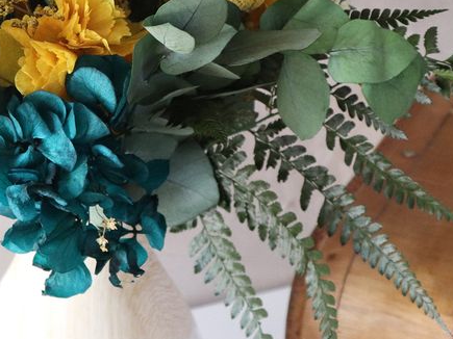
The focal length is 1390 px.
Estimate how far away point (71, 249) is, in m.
0.648
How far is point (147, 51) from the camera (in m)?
0.658
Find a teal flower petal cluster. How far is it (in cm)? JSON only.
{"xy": [73, 179], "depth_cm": 63.8}
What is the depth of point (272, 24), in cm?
69.6
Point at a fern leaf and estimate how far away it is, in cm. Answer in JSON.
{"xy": [290, 249], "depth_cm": 69.7}
